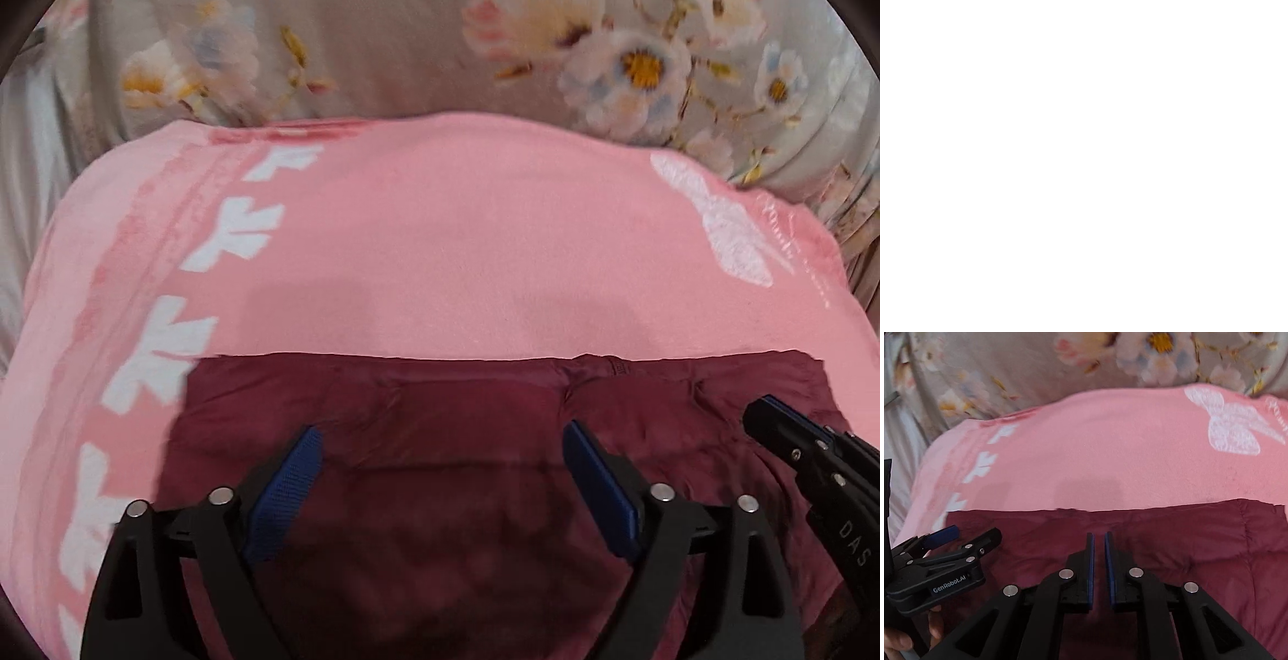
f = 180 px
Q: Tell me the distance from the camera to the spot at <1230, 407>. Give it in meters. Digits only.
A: 0.28
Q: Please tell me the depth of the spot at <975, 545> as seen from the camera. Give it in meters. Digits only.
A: 0.13
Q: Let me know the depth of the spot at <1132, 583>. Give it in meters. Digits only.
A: 0.07
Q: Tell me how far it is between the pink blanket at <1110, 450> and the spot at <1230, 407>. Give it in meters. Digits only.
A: 0.33
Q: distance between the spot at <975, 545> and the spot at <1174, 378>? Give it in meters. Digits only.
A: 0.55
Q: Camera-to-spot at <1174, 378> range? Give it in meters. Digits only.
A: 0.37
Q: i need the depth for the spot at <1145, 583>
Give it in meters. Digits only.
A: 0.07
